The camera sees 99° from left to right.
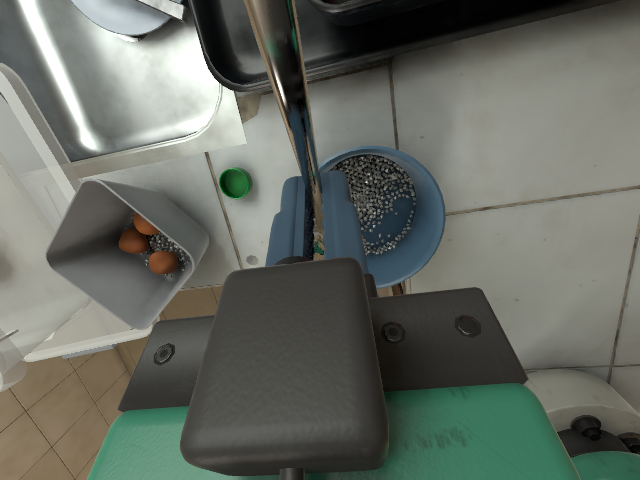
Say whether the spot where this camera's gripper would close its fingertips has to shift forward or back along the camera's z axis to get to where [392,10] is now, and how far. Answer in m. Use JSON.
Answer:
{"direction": "forward", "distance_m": 0.068}

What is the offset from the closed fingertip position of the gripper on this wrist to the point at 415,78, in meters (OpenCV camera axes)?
(0.080, -0.111, 0.102)

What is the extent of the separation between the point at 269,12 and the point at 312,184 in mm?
55

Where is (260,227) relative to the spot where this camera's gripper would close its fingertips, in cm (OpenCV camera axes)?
(-6.2, 1.0, 16.6)

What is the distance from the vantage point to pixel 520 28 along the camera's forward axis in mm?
209

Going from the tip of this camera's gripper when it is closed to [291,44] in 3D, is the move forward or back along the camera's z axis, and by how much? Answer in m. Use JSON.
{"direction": "back", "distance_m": 0.055}

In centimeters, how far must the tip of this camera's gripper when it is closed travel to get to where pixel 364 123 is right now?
14.9

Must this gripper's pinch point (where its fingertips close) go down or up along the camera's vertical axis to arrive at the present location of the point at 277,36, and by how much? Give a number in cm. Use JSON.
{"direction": "up", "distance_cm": 2.8}

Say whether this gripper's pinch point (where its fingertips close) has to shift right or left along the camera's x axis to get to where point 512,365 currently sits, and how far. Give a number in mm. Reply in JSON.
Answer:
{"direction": "right", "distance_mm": 35}

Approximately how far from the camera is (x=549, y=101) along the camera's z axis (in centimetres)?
22.2

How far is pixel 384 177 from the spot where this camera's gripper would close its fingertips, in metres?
0.146

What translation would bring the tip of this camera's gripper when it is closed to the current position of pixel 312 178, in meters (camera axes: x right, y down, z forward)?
(-0.002, -0.001, -0.019)

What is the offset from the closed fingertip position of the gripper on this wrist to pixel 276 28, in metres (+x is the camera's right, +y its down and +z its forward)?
(-0.009, -0.029, -0.058)

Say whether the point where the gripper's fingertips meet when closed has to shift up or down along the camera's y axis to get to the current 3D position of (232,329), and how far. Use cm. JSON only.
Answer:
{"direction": "down", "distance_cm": 3.6}

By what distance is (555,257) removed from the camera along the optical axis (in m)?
0.265

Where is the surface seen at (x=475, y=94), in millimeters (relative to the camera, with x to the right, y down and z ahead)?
(128, -120, 227)

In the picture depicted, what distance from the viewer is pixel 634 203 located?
0.790ft

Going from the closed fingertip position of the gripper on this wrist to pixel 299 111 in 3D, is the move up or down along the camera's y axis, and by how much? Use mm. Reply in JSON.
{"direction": "up", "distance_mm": 17}
